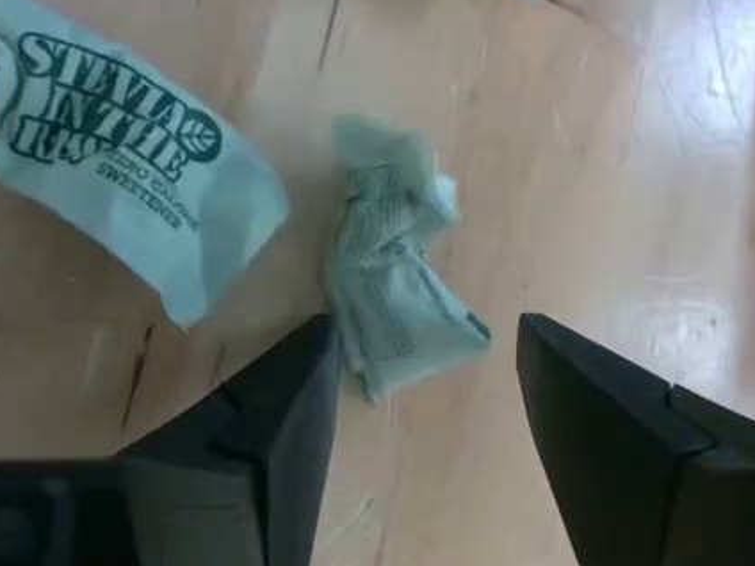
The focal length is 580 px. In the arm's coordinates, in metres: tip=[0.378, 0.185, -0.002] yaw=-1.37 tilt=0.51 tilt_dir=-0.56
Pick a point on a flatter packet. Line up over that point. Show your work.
Flatter packet: at (114, 125)
Spot straight below the gripper: (440, 344)
Error right in the picture ~ -0.056 m
Error up in the picture ~ 0.036 m
Picture right, in the arm's axes = (cos(yaw), sin(yaw)) = (cos(-1.37), sin(-1.37)) = (0.199, -0.980)
Picture up, in the arm's axes = (-sin(yaw), cos(yaw)) = (0.980, 0.199)
Move = error right * picture right + error up * picture up = -0.056 * (0.199, -0.980) + 0.036 * (0.980, 0.199) = (0.024, 0.062) m
Goal = tip + move = (0.378, 0.185) + (0.024, 0.062) = (0.402, 0.247) m
Distance to move = sqrt(0.024**2 + 0.062**2) = 0.066 m
Lined up to begin with (within 0.02 m)? 0.066 >= 0.02, so no
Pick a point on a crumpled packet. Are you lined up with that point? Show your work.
Crumpled packet: at (392, 285)
Spot straight below the gripper: (440, 344)
Error right in the picture ~ -0.010 m
Error up in the picture ~ 0.011 m
Picture right, in the arm's axes = (cos(yaw), sin(yaw)) = (cos(-1.37), sin(-1.37)) = (0.199, -0.980)
Picture up, in the arm's axes = (-sin(yaw), cos(yaw)) = (0.980, 0.199)
Move = error right * picture right + error up * picture up = -0.010 * (0.199, -0.980) + 0.011 * (0.980, 0.199) = (0.009, 0.012) m
Goal = tip + move = (0.378, 0.185) + (0.009, 0.012) = (0.387, 0.197) m
Distance to move = sqrt(0.009**2 + 0.012**2) = 0.015 m
Lined up (within 0.02 m)? 0.015 < 0.02, so yes
